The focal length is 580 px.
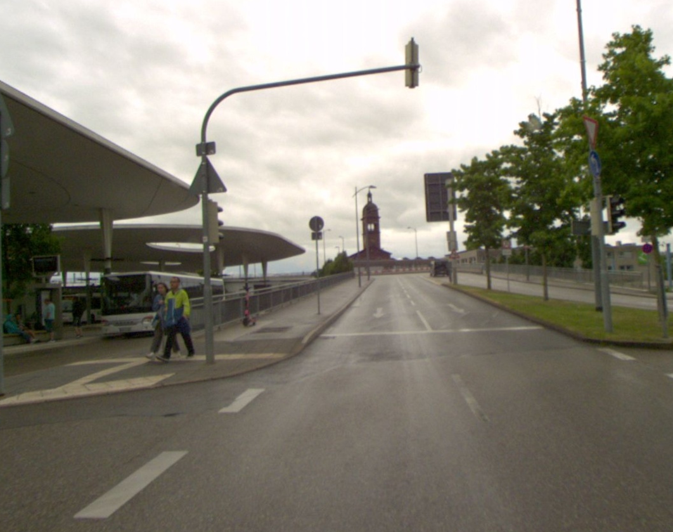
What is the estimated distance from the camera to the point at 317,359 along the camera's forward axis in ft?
39.2

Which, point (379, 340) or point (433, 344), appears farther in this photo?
point (379, 340)

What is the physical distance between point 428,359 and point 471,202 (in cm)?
2278

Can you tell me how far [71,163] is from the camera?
2254 centimetres

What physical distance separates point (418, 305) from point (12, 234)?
1101 inches

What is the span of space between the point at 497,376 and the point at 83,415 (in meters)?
6.05

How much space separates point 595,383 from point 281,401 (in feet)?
15.0

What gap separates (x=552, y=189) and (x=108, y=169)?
694 inches

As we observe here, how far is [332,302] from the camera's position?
29563 millimetres

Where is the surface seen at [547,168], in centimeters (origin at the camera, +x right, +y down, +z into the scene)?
(829, -375, 2200)

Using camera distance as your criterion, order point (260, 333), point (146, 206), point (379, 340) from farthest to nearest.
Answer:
point (146, 206) → point (260, 333) → point (379, 340)

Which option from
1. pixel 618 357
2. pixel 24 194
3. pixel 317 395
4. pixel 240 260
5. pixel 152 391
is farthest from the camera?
pixel 240 260

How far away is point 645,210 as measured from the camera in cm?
1385

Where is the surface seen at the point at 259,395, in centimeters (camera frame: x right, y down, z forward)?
(-109, 191, 857)

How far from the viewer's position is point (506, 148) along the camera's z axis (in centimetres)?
2384

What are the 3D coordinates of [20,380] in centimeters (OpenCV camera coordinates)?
(-572, 211, 1090)

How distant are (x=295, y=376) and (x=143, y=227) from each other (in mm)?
37617

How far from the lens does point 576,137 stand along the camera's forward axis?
557 inches

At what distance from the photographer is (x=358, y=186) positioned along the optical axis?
49532 mm

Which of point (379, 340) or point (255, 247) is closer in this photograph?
point (379, 340)

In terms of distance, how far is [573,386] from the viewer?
319 inches

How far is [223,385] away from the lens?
9440 millimetres

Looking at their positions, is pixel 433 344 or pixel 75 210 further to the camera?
pixel 75 210
